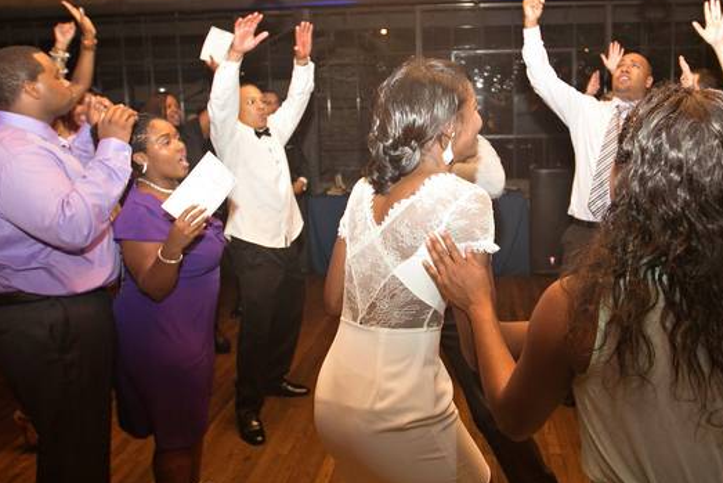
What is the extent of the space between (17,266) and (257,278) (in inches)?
62.6

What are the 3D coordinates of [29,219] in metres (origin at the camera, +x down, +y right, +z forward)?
(-0.08, -1.06, 2.11)

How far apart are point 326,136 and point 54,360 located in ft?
19.7

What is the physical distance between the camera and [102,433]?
243cm

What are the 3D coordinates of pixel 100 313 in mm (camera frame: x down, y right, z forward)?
(248, -920, 2320)

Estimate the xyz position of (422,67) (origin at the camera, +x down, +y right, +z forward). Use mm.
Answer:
(-479, 170, 1609)

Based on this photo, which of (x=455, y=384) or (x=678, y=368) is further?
(x=455, y=384)

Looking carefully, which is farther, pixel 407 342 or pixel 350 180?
pixel 350 180

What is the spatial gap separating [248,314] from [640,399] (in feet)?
9.65

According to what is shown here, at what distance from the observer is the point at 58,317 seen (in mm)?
2231

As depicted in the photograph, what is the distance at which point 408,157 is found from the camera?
1.57 meters

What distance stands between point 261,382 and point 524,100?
17.5 feet

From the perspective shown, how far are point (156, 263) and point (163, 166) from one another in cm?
43

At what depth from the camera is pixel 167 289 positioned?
7.53 feet

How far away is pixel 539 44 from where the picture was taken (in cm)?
343

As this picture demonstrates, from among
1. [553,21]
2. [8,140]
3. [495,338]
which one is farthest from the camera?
[553,21]

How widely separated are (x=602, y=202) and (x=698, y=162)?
8.18 ft

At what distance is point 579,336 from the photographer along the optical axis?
99 cm

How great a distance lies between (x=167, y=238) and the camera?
2.20 meters

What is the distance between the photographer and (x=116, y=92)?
343 inches

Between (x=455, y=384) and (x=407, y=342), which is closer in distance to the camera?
(x=407, y=342)

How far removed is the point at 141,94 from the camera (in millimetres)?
8623

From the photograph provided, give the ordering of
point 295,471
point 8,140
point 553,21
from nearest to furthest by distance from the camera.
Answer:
point 8,140, point 295,471, point 553,21
